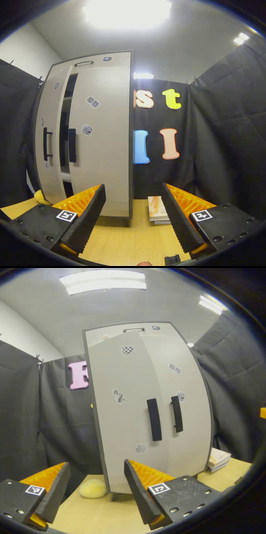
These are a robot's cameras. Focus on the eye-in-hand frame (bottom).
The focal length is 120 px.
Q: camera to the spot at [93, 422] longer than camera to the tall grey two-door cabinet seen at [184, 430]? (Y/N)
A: Y.
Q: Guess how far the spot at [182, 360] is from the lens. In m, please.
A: Approximately 0.490 m.
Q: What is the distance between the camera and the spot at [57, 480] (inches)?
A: Approximately 2.8 in.
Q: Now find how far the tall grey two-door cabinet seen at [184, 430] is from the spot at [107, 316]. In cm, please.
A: Approximately 287.5 cm.
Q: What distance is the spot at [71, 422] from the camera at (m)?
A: Approximately 0.883 m.
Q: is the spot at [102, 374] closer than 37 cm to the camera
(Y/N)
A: N.
